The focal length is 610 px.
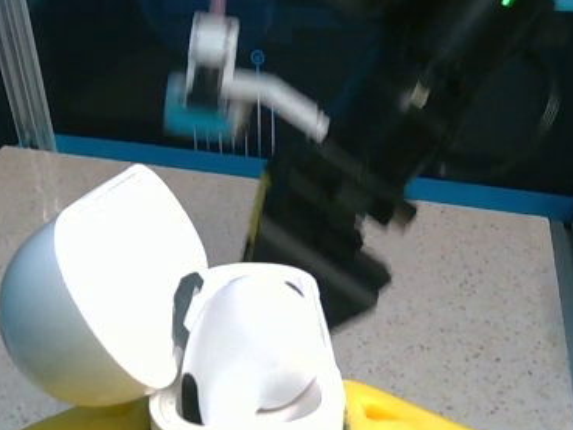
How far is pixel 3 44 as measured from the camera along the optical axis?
78.3 cm

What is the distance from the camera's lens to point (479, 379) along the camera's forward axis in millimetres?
467

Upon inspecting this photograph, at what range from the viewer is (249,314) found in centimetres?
6.5

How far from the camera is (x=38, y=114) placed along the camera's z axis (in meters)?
0.843

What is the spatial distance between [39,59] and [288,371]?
2.835 feet

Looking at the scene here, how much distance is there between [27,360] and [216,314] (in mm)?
20

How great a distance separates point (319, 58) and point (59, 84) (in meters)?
0.380

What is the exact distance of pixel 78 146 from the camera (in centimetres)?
86.2

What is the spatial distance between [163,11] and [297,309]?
0.733 meters

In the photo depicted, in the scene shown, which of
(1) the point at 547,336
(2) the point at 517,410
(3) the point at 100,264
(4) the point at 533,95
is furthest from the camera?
(4) the point at 533,95

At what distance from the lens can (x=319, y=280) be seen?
24.8 centimetres

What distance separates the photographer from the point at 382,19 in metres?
0.277

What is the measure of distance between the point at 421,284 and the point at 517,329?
8.9 centimetres

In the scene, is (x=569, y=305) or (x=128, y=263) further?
(x=569, y=305)

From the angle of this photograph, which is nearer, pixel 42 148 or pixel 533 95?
pixel 533 95

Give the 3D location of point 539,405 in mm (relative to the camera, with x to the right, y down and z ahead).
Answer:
(179, 135, 445)

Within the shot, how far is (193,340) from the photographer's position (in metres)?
0.068

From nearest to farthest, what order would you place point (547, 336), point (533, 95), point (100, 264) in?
point (100, 264) → point (547, 336) → point (533, 95)

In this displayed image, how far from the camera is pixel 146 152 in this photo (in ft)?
2.726

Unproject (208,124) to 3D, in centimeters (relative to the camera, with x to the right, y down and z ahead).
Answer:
(-3.7, -4.2, 28.2)

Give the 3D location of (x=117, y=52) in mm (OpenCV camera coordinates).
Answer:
(-225, -216, 781)

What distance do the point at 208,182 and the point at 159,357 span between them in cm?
67.1
